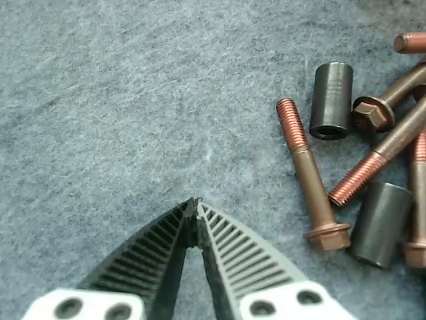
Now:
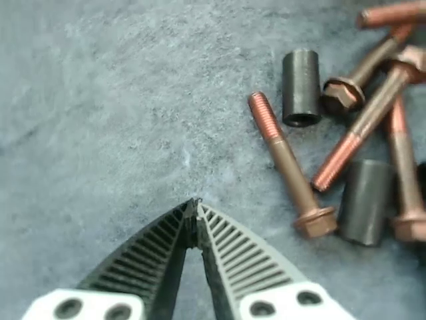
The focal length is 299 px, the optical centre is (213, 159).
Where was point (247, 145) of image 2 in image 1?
[271, 149]
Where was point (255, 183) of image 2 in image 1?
[274, 188]
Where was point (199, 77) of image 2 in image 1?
[230, 74]
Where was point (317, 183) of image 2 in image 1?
[336, 198]
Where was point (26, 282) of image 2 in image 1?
[27, 254]
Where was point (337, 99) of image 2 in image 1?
[367, 117]
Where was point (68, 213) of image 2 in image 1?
[79, 190]
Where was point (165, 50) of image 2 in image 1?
[198, 42]
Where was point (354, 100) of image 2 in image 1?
[384, 120]
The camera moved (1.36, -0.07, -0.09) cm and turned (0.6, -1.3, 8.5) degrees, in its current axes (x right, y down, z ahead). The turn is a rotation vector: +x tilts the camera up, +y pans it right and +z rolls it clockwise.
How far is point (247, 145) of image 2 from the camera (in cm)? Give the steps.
In image 1: (271, 149)
Lens distortion: small
Corrected for the turn = (271, 149) rotated by (-0.6, 1.3, -8.5) degrees = (276, 143)
Shift in x = 276 − 247 = 29 px
Pixels from centre = 276 − 213 = 63 px
Depth = (focal length × move right − pixels from centre × move ahead) / shift = (299 × 1.36 − 63 × (-0.09)) / 29 = (406.64 − (-5.67)) / 29 = 412.31 / 29 = 14.2 cm
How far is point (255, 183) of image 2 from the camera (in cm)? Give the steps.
In image 1: (274, 188)
Lens distortion: small
Corrected for the turn = (274, 188) rotated by (-0.6, 1.3, -8.5) degrees = (285, 181)
Shift in x = 285 − 255 = 30 px
Pixels from centre = 285 − 213 = 72 px
Depth = (focal length × move right − pixels from centre × move ahead) / shift = (299 × 1.36 − 72 × (-0.09)) / 30 = (406.64 − (-6.48)) / 30 = 413.12 / 30 = 13.8 cm
